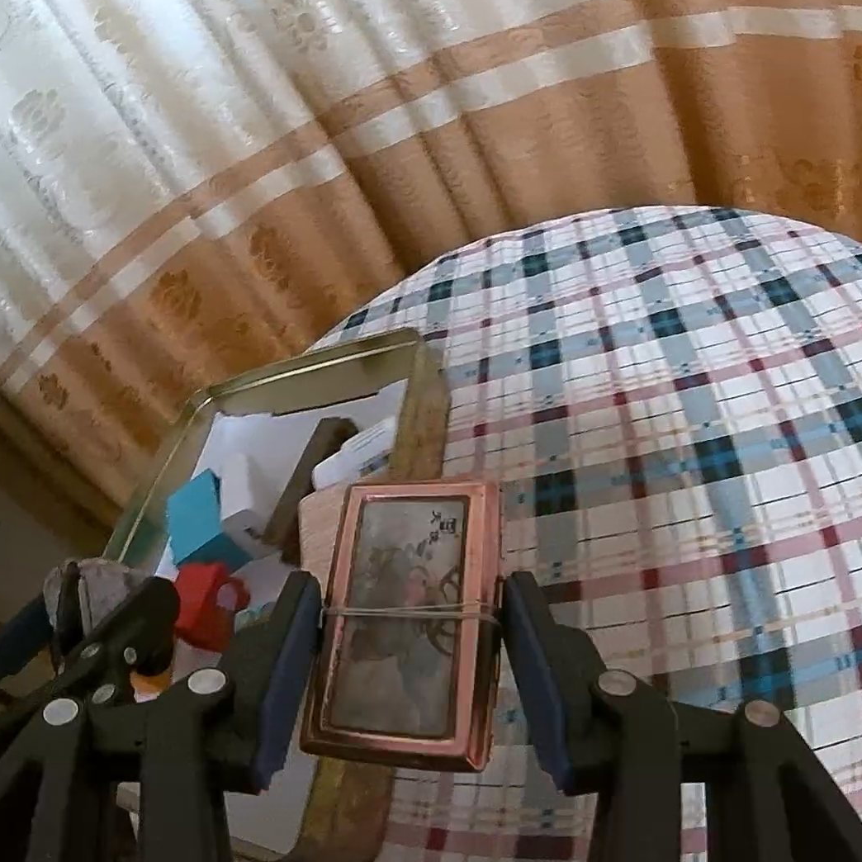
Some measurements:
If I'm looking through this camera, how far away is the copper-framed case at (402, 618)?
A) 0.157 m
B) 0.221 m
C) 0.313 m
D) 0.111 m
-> D
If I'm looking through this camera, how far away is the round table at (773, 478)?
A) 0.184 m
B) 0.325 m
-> A
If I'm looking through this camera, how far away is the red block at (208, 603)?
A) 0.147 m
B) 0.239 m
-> B
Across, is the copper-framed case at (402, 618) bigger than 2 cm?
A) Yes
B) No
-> A
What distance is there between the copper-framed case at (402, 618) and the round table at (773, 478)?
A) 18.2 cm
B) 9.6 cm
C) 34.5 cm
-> A
